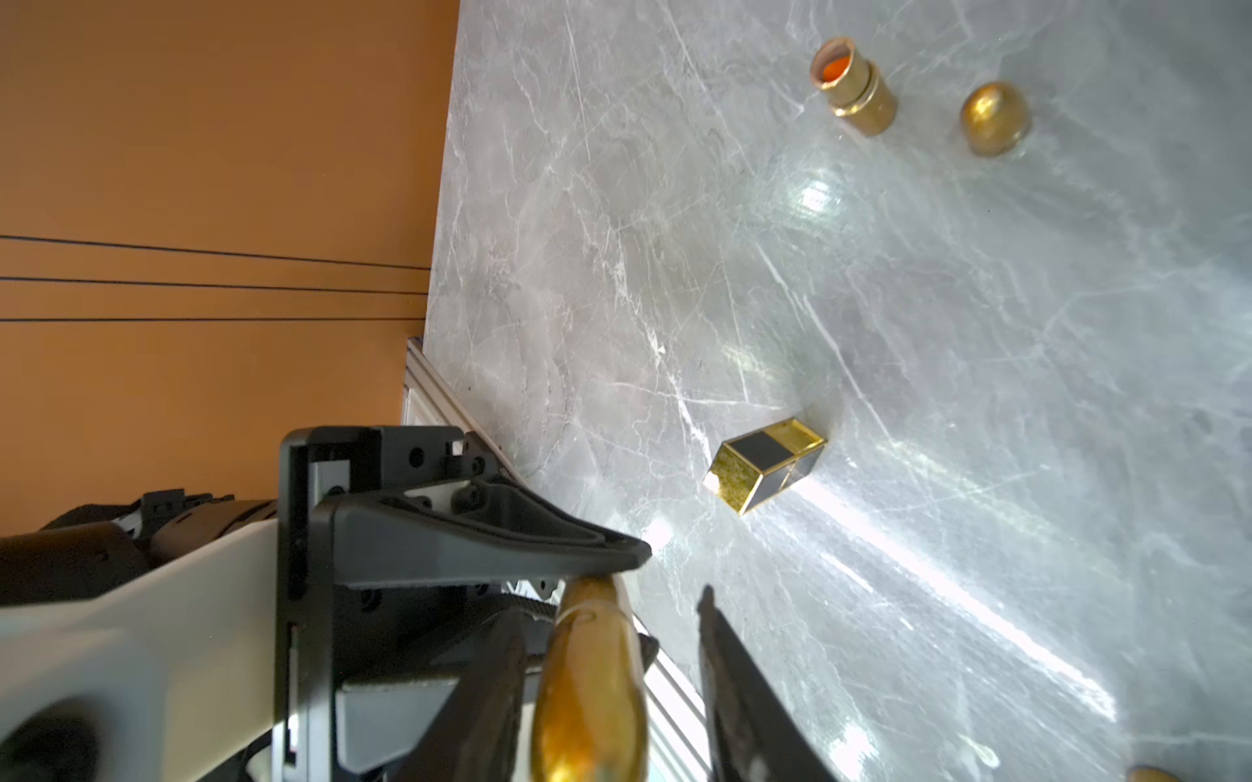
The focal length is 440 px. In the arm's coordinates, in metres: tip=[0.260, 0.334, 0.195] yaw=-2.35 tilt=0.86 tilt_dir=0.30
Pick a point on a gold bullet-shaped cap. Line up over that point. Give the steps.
Gold bullet-shaped cap: at (993, 112)
Going straight down, the gripper lands at: (876, 465)
Error right in the picture ≈ 0.039 m
Error up in the picture ≈ 0.133 m
Picture right, in the arm's axes = (cos(yaw), sin(yaw)) = (cos(-2.35), sin(-2.35)) = (-0.703, -0.711)
Picture up, in the arm's axes = (-sin(yaw), cos(yaw)) = (0.711, -0.703)
Move = error right × picture right + error up × picture up = 0.039 × (-0.703, -0.711) + 0.133 × (0.711, -0.703) = (0.067, -0.121) m
Target = tip + move = (0.260, 0.334) + (0.067, -0.121) = (0.327, 0.213) m
Distance to move = √(0.067² + (-0.121)²) = 0.138 m
Lined up to begin with (within 0.02 m)? 0.138 ≥ 0.02, so no
